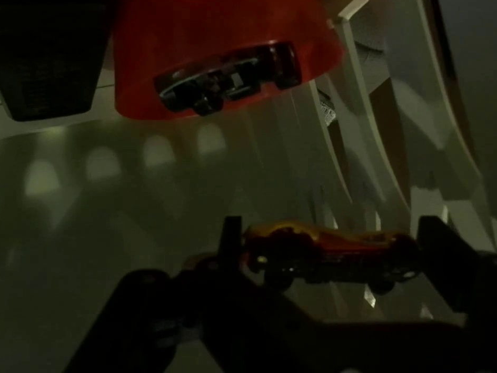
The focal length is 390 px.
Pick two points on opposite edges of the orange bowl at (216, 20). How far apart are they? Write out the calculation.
Real span ≈ 11.1 cm
Opposite edges: (114, 56), (340, 56)
Apparent span = 340 − 114 = 226 px
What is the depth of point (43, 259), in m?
0.28
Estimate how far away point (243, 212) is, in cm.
33.1
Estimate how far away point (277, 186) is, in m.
0.34
